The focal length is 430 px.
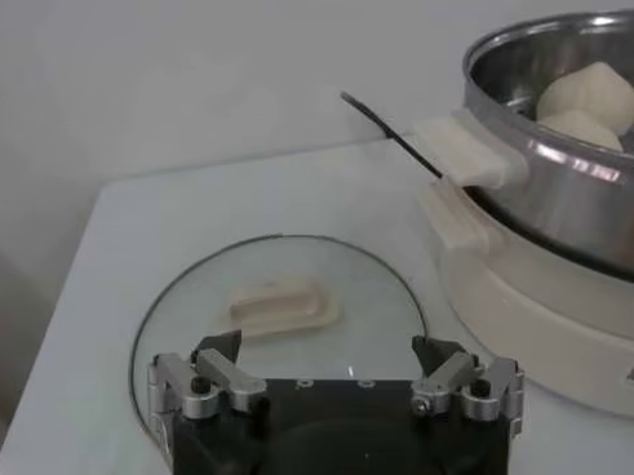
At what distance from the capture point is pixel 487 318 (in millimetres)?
369

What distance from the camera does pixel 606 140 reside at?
306mm

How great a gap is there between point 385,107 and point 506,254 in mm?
392

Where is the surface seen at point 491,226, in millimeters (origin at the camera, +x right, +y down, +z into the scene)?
(129, -8, 316)

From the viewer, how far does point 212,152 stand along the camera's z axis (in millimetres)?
632

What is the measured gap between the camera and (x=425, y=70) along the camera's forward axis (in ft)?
2.062

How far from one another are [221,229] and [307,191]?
130 mm

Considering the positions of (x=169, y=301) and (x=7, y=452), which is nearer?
(x=7, y=452)

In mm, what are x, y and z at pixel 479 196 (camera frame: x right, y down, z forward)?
(123, -31, 325)

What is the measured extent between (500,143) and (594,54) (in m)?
0.205

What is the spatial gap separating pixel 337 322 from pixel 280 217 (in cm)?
17.8

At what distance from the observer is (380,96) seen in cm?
63.7

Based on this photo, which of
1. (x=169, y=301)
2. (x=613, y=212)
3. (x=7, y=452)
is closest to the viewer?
(x=613, y=212)

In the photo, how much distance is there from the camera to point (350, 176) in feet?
1.995

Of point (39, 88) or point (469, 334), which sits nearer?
point (469, 334)

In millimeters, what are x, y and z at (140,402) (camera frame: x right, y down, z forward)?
(-154, 143, 363)

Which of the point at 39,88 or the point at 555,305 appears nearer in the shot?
the point at 555,305

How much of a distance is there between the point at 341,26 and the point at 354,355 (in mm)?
423

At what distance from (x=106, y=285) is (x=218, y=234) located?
140mm

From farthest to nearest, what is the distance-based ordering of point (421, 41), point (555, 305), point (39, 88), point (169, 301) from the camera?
point (421, 41), point (39, 88), point (169, 301), point (555, 305)

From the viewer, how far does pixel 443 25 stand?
0.592 metres

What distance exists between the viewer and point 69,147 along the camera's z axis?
579 mm

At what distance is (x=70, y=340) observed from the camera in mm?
418
